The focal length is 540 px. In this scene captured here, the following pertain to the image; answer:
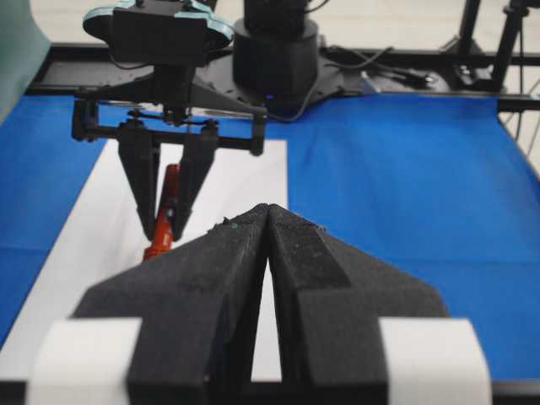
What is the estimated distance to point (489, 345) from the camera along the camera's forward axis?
42.3 centimetres

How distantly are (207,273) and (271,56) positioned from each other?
0.689m

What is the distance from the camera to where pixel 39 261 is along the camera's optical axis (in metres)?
0.491

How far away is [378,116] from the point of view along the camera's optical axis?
73.3 cm

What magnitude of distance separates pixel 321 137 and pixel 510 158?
232 millimetres

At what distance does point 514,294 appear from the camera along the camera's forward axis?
0.469 m

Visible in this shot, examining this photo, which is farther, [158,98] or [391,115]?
[391,115]

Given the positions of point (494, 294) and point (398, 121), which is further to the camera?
point (398, 121)

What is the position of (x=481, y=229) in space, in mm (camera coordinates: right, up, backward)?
(224, -30, -543)

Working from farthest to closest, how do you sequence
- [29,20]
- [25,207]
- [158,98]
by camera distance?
1. [29,20]
2. [25,207]
3. [158,98]

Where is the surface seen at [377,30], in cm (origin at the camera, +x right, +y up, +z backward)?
(66.0, 94.9, -302.2)

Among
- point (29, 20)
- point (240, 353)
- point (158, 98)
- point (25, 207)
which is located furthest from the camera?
point (29, 20)

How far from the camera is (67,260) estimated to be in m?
0.491

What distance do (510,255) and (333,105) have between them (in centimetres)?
33.7

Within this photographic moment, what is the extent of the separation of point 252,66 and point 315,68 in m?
0.094

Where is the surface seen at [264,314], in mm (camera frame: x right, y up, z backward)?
(3, -93, -436)

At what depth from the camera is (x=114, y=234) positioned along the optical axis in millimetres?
523

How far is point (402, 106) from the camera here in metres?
0.755

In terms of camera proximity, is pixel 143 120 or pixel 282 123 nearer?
pixel 143 120

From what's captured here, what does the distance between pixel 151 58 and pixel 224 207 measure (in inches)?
9.09

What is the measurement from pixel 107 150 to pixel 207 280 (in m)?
0.611

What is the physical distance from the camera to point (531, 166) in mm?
636

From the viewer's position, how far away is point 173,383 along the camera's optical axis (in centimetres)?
4.8
